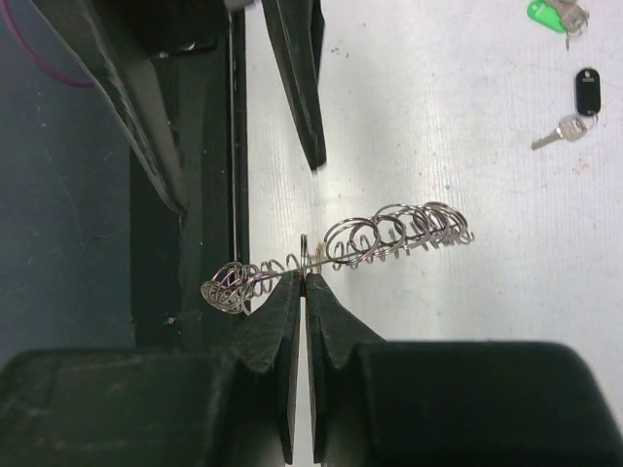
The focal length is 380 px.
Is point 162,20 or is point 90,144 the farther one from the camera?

The farther one is point 90,144.

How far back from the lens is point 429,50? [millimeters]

Looks like 413 mm.

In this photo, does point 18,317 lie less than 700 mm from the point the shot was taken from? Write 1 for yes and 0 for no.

1

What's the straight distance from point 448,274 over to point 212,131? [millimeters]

Somewhere around 316 mm.

